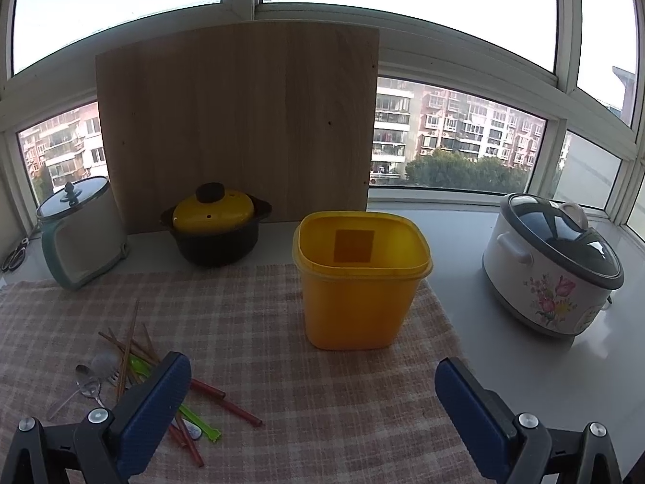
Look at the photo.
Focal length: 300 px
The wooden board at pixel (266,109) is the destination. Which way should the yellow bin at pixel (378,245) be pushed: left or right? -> left
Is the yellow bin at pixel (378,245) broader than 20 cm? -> no
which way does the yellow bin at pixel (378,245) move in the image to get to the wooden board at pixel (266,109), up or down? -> up
